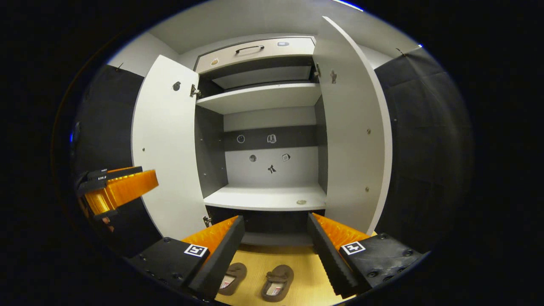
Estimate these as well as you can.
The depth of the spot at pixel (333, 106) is 12.0 inches.
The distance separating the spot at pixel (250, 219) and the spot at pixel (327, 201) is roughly 16.6 inches.
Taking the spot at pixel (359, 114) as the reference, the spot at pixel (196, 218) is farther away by 8.0 inches.
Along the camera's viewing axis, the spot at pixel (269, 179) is 27.0 inches out.
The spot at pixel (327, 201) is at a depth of 14.9 inches.
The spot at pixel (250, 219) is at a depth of 24.1 inches.
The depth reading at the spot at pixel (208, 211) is 18.8 inches.
